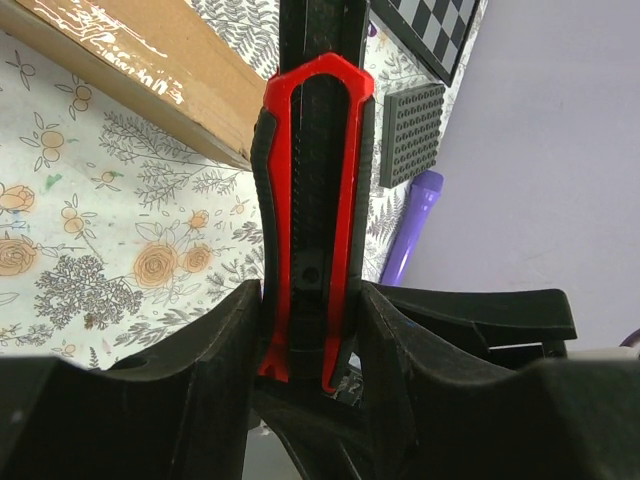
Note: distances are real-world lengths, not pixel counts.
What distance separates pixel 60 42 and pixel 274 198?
0.507 feet

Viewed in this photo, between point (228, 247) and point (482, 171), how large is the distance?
0.499 metres

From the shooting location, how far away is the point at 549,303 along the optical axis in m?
0.171

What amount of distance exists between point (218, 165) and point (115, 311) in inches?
6.02

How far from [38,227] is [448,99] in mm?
613

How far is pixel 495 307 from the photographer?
6.83 inches

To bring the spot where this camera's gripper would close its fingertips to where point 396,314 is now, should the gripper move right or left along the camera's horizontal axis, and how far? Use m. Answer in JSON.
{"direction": "right", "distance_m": 0.025}

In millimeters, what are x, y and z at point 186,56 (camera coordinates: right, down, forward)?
(-65, -97, 203)

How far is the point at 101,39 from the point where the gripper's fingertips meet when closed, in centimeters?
14.3

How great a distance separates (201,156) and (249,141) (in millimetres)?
103

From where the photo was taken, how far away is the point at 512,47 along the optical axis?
0.663 metres

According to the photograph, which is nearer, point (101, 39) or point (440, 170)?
point (101, 39)

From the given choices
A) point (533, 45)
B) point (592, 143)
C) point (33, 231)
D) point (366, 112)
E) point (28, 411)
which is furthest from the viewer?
point (533, 45)

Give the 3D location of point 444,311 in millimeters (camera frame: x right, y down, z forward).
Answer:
(58, 30, 171)

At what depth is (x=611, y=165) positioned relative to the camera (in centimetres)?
57.7

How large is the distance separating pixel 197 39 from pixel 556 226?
24.17 inches

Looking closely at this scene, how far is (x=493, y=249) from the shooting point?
67.4cm

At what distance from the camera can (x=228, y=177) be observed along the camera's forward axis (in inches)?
14.49

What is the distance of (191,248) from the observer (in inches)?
14.31

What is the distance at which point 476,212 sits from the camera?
691 mm

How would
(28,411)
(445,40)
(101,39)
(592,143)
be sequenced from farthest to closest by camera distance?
(592,143), (445,40), (101,39), (28,411)

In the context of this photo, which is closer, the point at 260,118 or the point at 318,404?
the point at 260,118

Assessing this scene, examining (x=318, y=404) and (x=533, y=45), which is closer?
(x=318, y=404)

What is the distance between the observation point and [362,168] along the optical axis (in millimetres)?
103

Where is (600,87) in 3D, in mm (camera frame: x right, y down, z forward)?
(438, -237, 588)

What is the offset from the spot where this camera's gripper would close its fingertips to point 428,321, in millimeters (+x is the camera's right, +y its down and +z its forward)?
(52, 16, 22)

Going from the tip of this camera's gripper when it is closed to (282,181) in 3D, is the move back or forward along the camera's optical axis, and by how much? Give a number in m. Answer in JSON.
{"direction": "back", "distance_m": 0.045}
